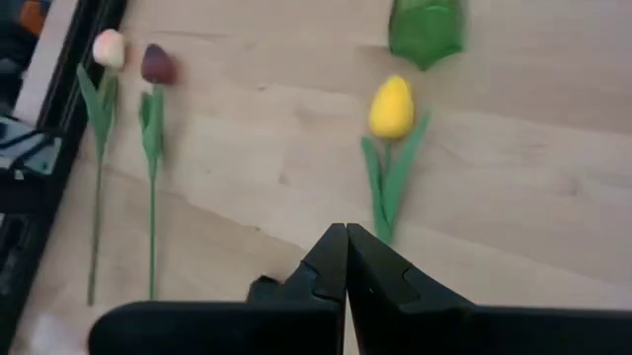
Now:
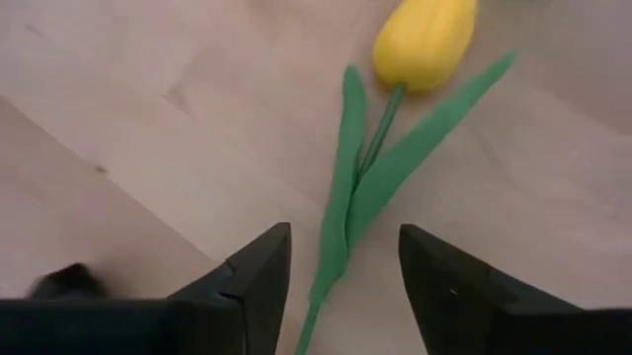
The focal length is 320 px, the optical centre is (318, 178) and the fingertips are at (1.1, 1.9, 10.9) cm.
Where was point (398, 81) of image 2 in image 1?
[385, 137]
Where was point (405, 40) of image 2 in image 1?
[378, 120]
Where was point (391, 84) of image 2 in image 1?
[384, 137]
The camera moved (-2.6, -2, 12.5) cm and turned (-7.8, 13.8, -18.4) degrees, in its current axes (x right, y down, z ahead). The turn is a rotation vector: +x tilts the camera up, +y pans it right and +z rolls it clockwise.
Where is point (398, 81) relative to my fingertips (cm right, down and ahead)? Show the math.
Match in image 1: (385, 137)
Lens distortion: small
With the camera's turn undone = (385, 137) rotated by (7.8, -13.8, 18.4) degrees = (325, 105)
Disparity in x = 325 - 398 = -73 px
Pixels from centre = 325 - 318 = 7 px
Depth = (focal length × move right - pixels from centre × move ahead) / disparity = (320 × (-2.6) - 7 × 12.5) / (-73) = (-832 - 87.5) / (-73) = -919.5 / (-73) = 12.6 cm
Right of the camera = (x - centre x) × depth / focal length = (398 - 318) × 12.6 / 320 = 3.1 cm
Down from the camera = (y - centre y) × depth / focal length = (81 - 178) × 12.6 / 320 = -3.8 cm
From the fingertips = (right, down, depth) - fingertips = (3.1, -3.8, 12.6) - (1.1, 1.9, 10.9) = (2.0, -5.7, 1.7) cm
Would the fingertips close on that exact spot? no
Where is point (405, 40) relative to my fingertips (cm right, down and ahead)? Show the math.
Match in image 1: (378, 120)
Lens distortion: small
With the camera's turn undone = (378, 120) rotated by (7.8, -13.8, 18.4) degrees = (324, 86)
Disparity in x = 324 - 405 = -81 px
Pixels from centre = 324 - 318 = 6 px
Depth = (focal length × move right - pixels from centre × move ahead) / disparity = (320 × (-2.6) - 6 × 12.5) / (-81) = (-832 - 75) / (-81) = -907 / (-81) = 11.2 cm
Right of the camera = (x - centre x) × depth / focal length = (405 - 318) × 11.2 / 320 = 3.0 cm
Down from the camera = (y - centre y) × depth / focal length = (40 - 178) × 11.2 / 320 = -4.8 cm
From the fingertips = (right, down, depth) - fingertips = (3.0, -4.8, 11.2) - (1.1, 1.9, 10.9) = (1.9, -6.7, 0.3) cm
Would the fingertips close on that exact spot? no
